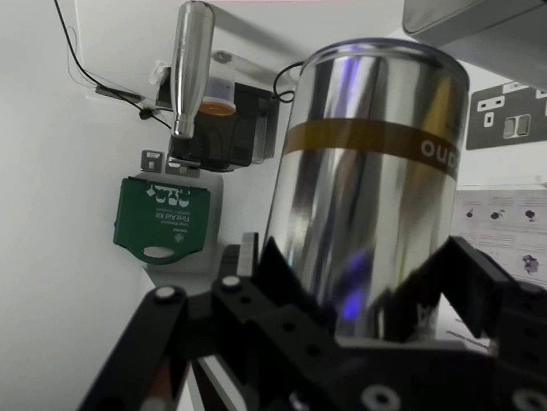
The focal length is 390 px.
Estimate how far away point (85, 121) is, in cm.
154.6
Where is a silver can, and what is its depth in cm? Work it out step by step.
Pixel: (364, 197)
Endpoints: (279, 169), (452, 204)
Apparent span = sqrt((452 - 279)**2 + (204 - 169)**2) = 177 px
Physical span ~ 6.5 cm
Depth = focal length * physical span / apparent span = 390 * 6.5 / 177 = 14.3 cm
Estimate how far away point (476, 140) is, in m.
0.565
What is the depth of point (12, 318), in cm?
149.2
